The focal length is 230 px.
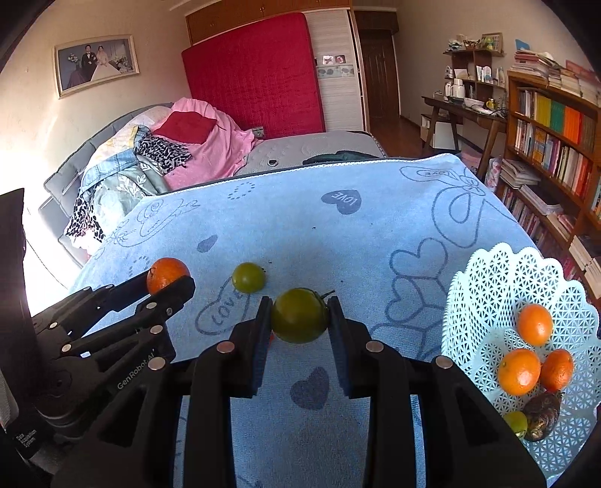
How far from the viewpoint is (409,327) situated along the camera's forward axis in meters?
0.181

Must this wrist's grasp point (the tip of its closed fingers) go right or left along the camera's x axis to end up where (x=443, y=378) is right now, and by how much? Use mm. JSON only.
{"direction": "right", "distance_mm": 46}

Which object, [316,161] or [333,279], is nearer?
[333,279]

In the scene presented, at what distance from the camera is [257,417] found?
0.145 metres

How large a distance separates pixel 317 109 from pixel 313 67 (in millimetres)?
583

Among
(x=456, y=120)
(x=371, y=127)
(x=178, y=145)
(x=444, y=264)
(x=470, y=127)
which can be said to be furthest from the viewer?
(x=371, y=127)

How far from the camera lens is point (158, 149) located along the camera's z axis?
1108 mm

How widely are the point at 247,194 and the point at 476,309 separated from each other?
41.3 centimetres

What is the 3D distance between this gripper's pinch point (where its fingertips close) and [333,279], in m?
0.118

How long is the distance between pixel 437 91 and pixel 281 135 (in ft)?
7.331

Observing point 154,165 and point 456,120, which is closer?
point 154,165

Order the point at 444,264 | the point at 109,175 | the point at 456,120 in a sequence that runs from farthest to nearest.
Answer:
the point at 456,120 → the point at 109,175 → the point at 444,264

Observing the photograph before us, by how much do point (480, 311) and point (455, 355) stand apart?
5.6 cm

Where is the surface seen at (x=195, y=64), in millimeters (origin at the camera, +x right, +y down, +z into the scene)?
(-1463, -2603, 2283)

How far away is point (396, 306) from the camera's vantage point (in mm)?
201

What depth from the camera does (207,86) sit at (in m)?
2.500

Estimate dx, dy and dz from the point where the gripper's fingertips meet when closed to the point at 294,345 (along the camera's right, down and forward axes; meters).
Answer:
(-0.004, 0.052, 0.063)

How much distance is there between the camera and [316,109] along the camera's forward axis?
8.491ft

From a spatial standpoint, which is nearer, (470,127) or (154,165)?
(154,165)

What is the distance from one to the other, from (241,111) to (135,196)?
95.63 inches

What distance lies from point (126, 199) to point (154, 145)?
0.517 metres

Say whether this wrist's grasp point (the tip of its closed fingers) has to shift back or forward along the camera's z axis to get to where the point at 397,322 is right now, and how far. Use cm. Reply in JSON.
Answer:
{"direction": "forward", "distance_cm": 5.9}

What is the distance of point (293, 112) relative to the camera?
2622 millimetres

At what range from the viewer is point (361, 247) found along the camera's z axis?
269 mm

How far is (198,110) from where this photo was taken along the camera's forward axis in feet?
5.467

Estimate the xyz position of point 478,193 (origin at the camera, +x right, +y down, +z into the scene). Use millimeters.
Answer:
(315, -91, 305)

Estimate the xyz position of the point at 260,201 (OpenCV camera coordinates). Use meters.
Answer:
(-0.066, -0.079, 0.400)
